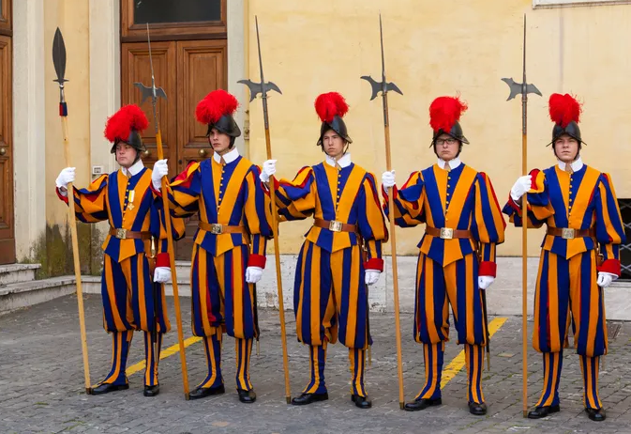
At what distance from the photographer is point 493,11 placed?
9871 mm

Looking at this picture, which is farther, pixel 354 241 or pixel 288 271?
pixel 288 271

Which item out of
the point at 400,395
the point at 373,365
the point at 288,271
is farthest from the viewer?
the point at 288,271

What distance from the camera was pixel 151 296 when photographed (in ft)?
22.5

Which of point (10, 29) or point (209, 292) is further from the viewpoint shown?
point (10, 29)

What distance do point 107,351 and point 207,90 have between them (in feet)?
12.7

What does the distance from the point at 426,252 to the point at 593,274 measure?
1.05 meters

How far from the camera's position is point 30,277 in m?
10.9

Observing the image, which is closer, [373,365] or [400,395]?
[400,395]

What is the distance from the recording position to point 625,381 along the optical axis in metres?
7.18

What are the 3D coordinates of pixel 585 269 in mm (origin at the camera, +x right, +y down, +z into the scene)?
(1676, 323, 6246)

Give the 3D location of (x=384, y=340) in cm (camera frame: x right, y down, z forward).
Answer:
(61, 108, 882)

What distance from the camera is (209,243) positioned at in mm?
6709

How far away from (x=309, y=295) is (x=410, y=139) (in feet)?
12.7

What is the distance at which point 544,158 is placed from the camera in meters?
9.74

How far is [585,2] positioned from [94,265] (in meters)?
6.01

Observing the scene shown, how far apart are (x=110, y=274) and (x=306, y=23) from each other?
4321 mm

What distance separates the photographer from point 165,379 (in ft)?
24.2

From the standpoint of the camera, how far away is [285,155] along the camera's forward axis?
33.9 ft

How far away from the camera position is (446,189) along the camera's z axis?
6.47 meters

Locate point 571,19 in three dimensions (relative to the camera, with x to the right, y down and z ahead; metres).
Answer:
(2.45, -1.89, 9.63)

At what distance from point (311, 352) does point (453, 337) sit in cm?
267

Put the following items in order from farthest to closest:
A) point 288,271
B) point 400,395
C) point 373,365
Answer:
point 288,271 → point 373,365 → point 400,395
